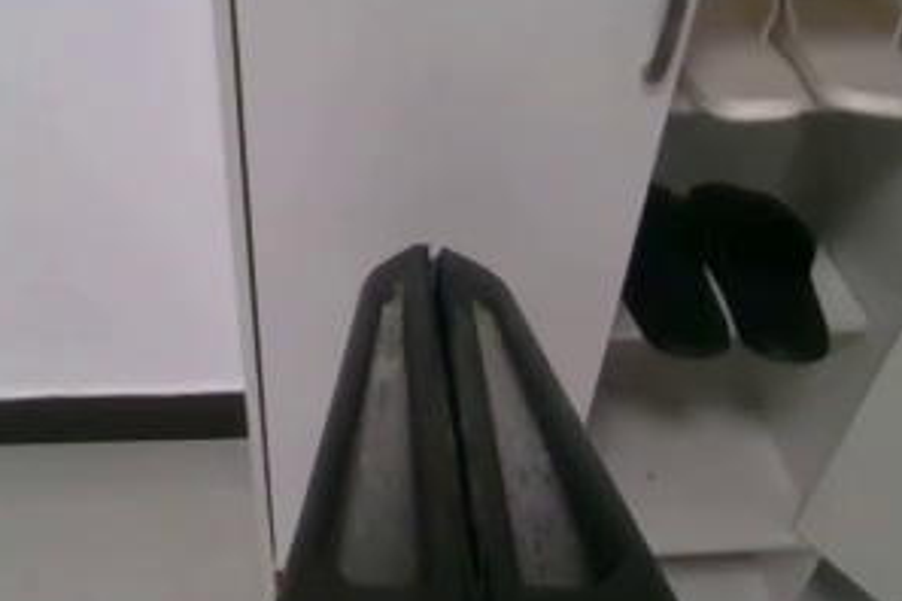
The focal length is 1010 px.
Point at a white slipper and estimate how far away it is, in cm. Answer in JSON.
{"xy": [845, 7], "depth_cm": 63.7}
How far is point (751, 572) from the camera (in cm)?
92.4
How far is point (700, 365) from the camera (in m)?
0.961
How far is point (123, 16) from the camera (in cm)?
74.3
